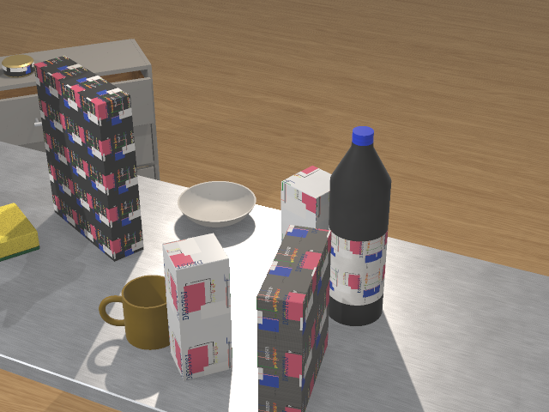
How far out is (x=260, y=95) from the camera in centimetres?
429.8

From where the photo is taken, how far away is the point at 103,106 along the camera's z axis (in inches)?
58.05

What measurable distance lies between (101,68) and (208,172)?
110.5cm

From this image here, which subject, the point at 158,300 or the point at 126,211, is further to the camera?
the point at 126,211

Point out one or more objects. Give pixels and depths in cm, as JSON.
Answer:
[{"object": "box", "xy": [293, 320], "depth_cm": 120.5}, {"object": "bottle", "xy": [358, 233], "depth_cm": 138.3}]

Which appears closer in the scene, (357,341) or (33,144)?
(357,341)

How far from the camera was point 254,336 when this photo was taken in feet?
4.766

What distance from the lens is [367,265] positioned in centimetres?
141.4

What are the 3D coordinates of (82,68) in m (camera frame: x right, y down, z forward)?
(-0.315, -0.226, 1.587)

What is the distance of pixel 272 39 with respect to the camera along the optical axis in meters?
4.868

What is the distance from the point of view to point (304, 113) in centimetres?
414.2

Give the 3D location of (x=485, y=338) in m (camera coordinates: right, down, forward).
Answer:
(0.315, 0.199, 1.446)

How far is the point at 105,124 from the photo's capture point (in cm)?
149.1

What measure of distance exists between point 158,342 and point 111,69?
1.378m

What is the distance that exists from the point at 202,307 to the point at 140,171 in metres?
1.548

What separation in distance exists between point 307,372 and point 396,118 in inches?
114.53

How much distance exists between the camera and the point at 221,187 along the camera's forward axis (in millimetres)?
1779

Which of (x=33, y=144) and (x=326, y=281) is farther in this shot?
(x=33, y=144)
